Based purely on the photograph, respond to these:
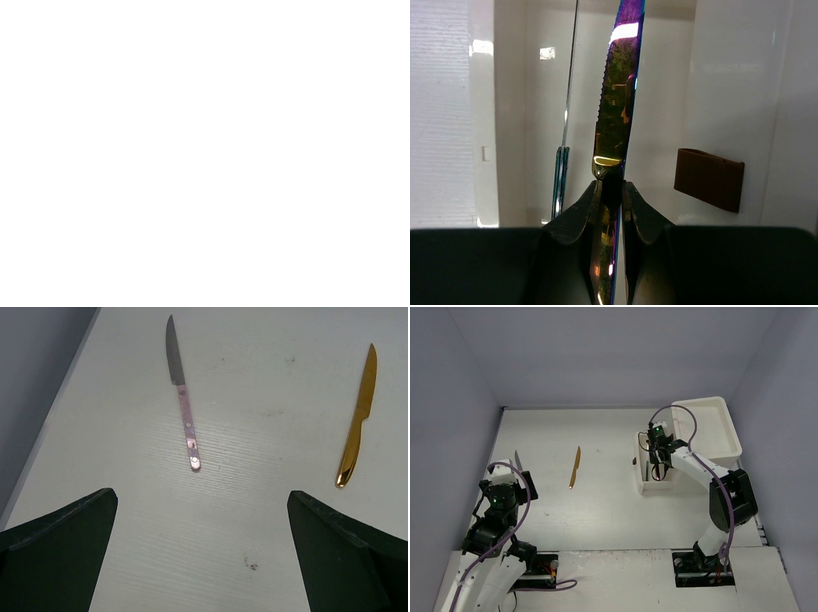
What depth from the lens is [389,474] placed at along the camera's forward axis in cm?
35.6

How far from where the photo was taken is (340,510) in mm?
345

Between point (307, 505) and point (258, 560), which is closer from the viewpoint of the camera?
point (307, 505)

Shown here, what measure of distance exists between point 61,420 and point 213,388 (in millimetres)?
198

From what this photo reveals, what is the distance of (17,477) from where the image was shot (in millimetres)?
396

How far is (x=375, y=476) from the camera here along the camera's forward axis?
0.36 m

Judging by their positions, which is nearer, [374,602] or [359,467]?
[374,602]

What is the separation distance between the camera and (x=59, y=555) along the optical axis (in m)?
0.10

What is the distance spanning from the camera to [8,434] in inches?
15.02

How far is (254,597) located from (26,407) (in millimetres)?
364

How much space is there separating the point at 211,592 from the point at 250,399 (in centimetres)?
23.6

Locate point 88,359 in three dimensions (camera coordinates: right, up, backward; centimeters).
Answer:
(-15.7, 13.7, -41.9)

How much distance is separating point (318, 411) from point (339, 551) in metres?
0.33

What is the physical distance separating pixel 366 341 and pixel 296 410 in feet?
0.50

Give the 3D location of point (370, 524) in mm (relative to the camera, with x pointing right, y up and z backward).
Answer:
(191, -74, -339)

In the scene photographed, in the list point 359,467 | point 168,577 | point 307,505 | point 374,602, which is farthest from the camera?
point 359,467

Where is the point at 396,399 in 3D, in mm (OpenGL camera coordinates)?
(251, 78, -386)

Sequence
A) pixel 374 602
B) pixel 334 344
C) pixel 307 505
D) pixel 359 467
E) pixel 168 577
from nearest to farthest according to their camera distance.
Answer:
pixel 374 602 < pixel 307 505 < pixel 168 577 < pixel 359 467 < pixel 334 344

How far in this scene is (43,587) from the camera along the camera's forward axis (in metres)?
0.09

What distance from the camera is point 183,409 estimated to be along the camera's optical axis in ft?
1.28

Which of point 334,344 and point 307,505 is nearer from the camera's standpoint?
point 307,505

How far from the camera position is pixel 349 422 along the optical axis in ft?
1.24

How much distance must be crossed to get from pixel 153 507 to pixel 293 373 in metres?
0.25
